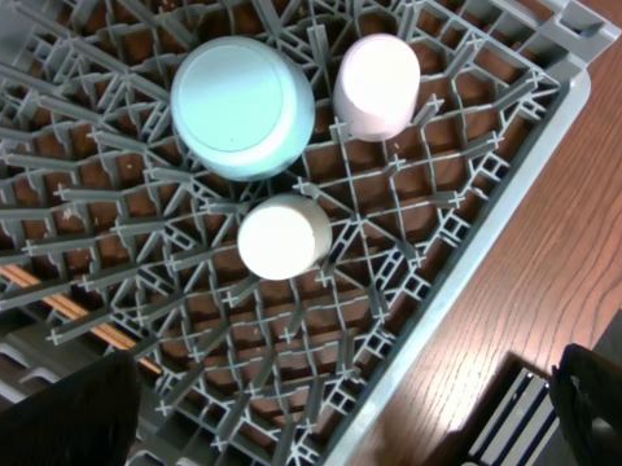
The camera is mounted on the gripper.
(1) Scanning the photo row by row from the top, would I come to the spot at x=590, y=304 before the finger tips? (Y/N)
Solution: Y.
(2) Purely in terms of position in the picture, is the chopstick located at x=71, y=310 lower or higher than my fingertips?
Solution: In the picture, the chopstick located at x=71, y=310 appears higher than the fingertips.
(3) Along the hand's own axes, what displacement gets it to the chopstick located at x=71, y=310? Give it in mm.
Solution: Go 267 mm left, 172 mm down and 270 mm forward.
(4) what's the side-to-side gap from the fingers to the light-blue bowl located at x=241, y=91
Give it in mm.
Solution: 76 mm left or so.
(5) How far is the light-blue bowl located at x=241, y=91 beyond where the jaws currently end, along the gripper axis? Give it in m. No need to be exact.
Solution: About 0.26 m along the axis.
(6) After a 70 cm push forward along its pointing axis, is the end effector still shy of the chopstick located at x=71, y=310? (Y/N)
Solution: N
